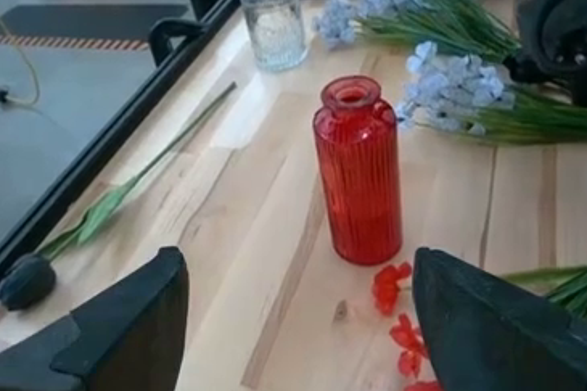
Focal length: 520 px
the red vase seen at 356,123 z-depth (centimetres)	30.3
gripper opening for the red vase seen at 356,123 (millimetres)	47
